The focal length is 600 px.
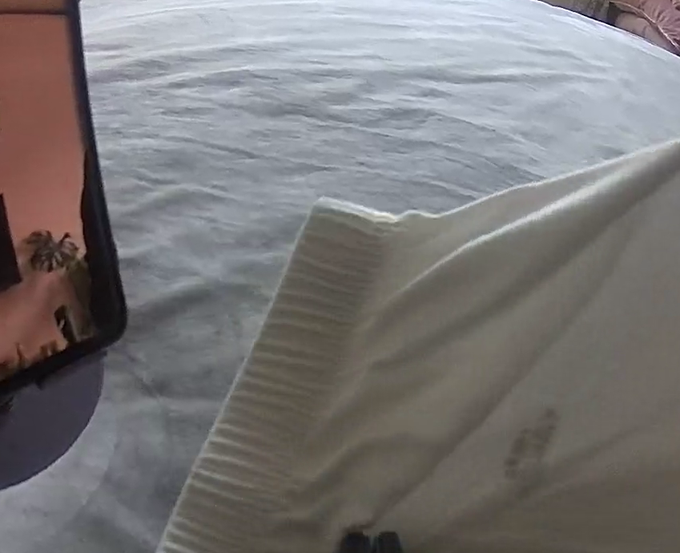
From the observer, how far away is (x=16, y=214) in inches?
4.93

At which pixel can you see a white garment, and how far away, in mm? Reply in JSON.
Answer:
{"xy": [530, 363], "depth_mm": 136}

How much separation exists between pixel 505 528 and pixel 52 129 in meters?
0.15

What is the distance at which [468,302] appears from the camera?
0.470ft

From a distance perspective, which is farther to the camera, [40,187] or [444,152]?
[444,152]

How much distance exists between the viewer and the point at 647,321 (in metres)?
0.14

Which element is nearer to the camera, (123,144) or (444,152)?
(123,144)

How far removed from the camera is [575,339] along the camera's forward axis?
13.8 centimetres

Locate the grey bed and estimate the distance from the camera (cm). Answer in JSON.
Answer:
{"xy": [330, 82], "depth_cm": 43.3}

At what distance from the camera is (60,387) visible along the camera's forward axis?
0.18m

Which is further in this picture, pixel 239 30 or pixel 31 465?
pixel 239 30

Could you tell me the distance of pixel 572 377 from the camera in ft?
0.45

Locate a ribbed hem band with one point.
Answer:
(282, 355)

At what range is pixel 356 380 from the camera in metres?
0.15

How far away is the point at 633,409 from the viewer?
136 mm

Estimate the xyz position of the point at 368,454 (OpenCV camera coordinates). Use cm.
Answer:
(0.7, 4.3, 14.0)

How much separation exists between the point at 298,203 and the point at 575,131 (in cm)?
31.1

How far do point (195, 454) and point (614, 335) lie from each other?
12.0 centimetres

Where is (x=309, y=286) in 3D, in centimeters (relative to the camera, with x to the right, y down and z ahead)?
(-0.8, 0.3, 15.6)

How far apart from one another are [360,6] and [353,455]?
703 millimetres
